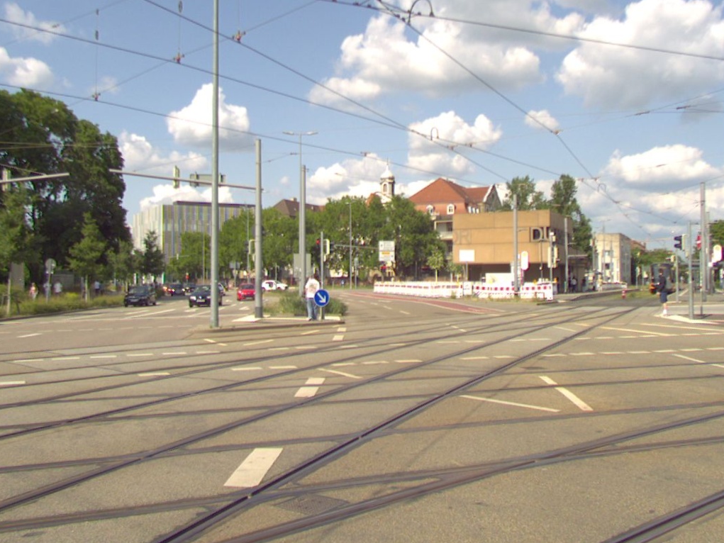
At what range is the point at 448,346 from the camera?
706 inches

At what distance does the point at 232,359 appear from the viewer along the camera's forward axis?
14757 mm

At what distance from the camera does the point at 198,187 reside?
28888mm

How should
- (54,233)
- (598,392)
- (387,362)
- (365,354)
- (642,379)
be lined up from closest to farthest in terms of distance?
(598,392) < (642,379) < (387,362) < (365,354) < (54,233)

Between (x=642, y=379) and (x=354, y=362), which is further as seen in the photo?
(x=354, y=362)

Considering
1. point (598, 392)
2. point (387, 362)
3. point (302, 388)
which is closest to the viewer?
point (598, 392)

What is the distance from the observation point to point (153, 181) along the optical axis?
28.6 meters

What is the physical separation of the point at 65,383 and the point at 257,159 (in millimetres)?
18991

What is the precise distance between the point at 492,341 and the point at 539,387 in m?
8.82

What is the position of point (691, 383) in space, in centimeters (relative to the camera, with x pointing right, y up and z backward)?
(508, -168, -1126)

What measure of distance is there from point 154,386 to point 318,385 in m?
2.55

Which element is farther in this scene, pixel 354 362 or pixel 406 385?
pixel 354 362

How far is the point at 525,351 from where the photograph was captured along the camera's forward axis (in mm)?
16529

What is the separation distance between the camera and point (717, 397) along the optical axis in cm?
950

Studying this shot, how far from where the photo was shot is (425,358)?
49.0ft

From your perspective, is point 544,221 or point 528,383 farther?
point 544,221

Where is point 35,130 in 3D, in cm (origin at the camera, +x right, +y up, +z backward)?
(-3081, 1296, -6496)

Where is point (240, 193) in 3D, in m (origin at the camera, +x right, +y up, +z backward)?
(-5.04, 3.13, -29.10)

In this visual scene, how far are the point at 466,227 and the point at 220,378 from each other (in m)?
57.9

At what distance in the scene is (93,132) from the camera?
74003mm

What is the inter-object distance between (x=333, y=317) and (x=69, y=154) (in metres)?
50.6

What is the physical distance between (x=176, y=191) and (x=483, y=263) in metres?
42.8

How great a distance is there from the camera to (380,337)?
21.0 m
